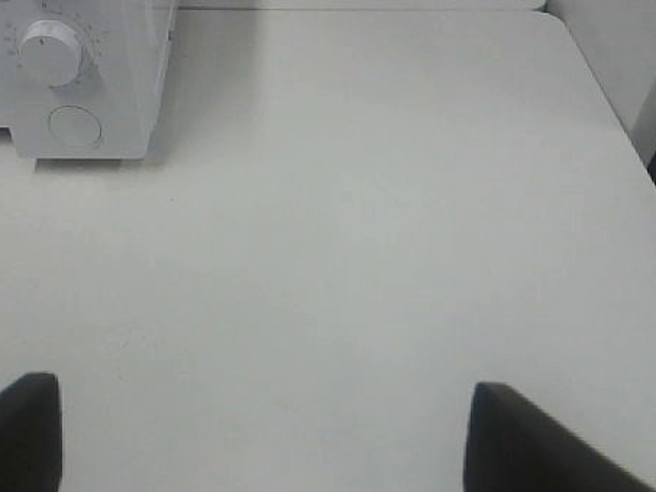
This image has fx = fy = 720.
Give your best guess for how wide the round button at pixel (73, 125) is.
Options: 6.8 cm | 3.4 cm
3.4 cm
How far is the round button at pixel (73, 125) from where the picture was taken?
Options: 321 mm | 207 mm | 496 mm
496 mm
